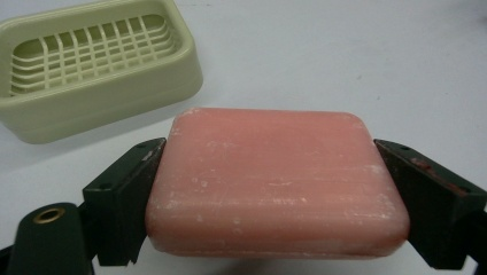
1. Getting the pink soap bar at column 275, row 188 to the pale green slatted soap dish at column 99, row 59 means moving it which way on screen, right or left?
left
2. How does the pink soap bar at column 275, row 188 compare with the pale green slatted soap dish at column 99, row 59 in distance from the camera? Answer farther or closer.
closer
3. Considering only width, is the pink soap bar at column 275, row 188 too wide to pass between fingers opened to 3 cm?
yes
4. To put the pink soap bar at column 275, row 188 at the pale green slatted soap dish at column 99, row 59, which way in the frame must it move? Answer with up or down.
up
